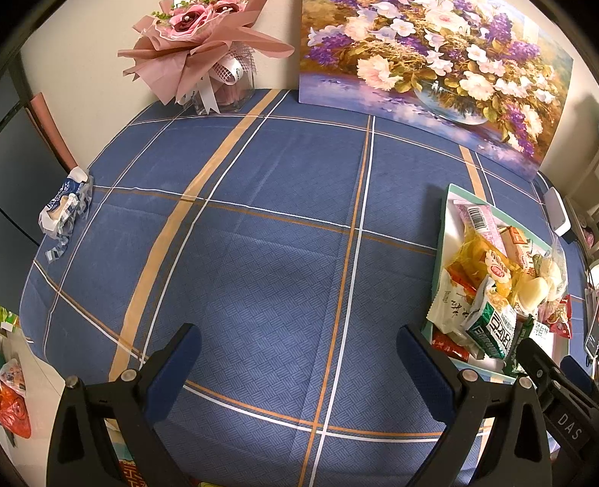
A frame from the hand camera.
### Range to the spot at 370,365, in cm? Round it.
About 19 centimetres.

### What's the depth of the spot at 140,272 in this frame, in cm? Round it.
About 24 centimetres.

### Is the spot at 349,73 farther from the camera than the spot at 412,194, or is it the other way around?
The spot at 349,73.

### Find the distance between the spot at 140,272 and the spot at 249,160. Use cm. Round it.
About 22 centimetres.

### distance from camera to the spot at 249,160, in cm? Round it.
About 33 centimetres.

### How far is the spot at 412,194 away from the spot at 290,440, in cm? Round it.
About 33 centimetres.

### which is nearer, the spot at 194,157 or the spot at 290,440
The spot at 290,440.

